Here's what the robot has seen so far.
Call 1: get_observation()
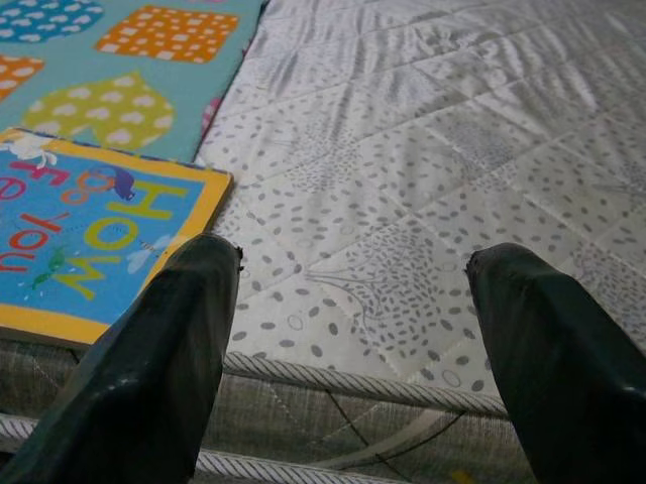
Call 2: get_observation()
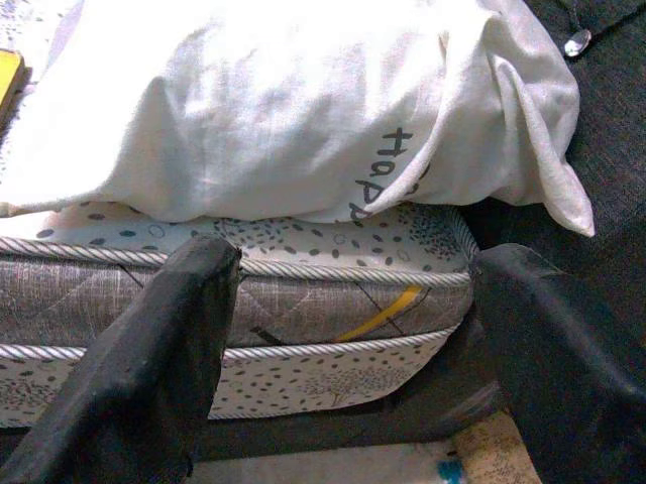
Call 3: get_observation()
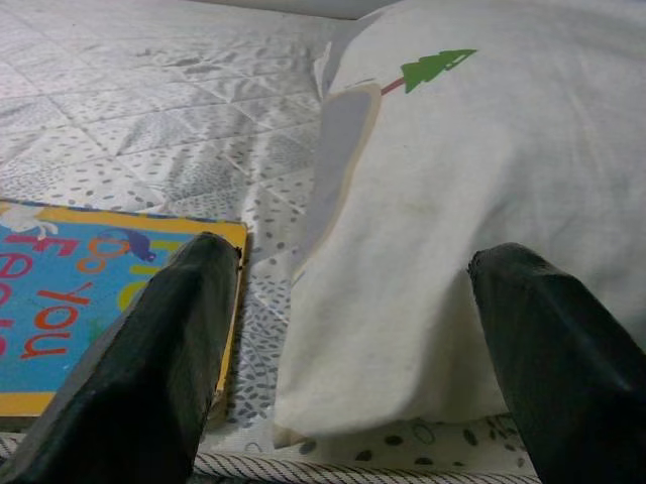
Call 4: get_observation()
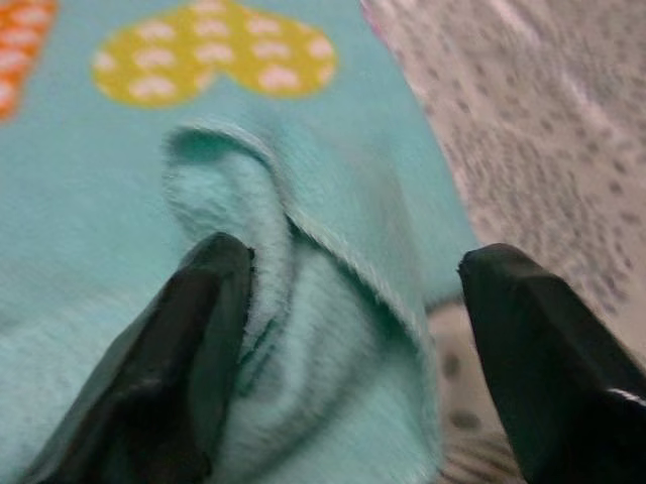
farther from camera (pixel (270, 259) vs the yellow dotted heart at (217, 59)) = yellow dotted heart at (217, 59)
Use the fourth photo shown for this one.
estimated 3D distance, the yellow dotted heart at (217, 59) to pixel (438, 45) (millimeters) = 131
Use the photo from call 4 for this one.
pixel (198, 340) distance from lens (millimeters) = 64
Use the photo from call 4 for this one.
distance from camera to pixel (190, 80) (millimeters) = 194
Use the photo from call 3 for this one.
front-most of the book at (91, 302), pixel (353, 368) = pixel (353, 368)
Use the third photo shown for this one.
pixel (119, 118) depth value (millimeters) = 493
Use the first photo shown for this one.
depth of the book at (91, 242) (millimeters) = 271
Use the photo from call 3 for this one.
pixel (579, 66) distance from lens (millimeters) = 217
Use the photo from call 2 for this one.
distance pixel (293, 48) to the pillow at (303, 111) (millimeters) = 34
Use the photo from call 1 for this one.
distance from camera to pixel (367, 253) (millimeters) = 301
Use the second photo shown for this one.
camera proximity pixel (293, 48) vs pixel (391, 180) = pixel (293, 48)
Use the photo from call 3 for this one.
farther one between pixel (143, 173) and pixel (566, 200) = pixel (143, 173)
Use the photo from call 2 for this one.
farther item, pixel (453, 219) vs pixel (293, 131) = pixel (453, 219)
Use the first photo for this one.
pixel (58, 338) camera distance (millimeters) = 224
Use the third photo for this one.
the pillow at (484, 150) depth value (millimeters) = 195
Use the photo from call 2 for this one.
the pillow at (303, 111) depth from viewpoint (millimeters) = 229
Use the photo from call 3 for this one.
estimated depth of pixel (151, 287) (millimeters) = 72
